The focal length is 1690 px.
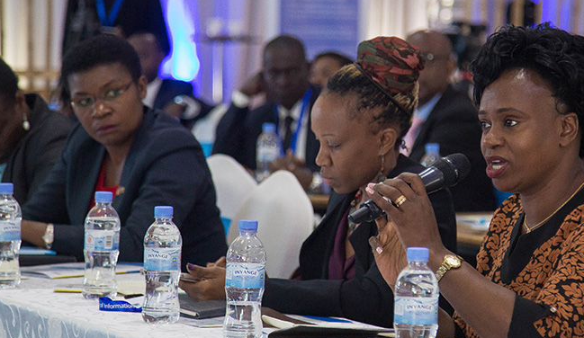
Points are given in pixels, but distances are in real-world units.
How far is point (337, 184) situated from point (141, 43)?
711 cm

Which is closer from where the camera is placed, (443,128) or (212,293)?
(212,293)

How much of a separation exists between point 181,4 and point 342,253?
14718mm

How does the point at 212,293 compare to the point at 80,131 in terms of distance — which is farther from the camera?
the point at 80,131

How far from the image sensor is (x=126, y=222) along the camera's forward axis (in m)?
5.21

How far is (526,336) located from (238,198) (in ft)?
13.2

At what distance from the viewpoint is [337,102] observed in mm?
4361

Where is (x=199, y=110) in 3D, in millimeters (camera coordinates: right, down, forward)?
(-763, -485, 13902)

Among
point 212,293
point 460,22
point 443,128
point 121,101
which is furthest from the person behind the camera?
point 460,22

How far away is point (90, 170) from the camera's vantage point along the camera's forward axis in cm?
594

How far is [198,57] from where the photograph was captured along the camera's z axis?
19.0 metres

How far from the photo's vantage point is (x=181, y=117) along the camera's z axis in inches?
512

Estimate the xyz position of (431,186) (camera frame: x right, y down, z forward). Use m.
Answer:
(0.26, 0.03, 3.20)

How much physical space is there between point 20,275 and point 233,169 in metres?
2.74

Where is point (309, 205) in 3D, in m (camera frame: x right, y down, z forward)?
(0.06, 0.12, 5.63)

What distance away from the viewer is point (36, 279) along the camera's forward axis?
4.55 m

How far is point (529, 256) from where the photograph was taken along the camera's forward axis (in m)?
3.56

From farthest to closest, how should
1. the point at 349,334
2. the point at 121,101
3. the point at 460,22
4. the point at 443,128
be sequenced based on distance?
1. the point at 460,22
2. the point at 443,128
3. the point at 121,101
4. the point at 349,334

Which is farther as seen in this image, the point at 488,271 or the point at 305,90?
the point at 305,90

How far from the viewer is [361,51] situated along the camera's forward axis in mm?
4461

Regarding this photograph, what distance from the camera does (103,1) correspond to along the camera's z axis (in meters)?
12.7

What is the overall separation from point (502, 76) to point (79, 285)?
1.40m

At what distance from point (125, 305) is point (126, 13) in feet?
30.3
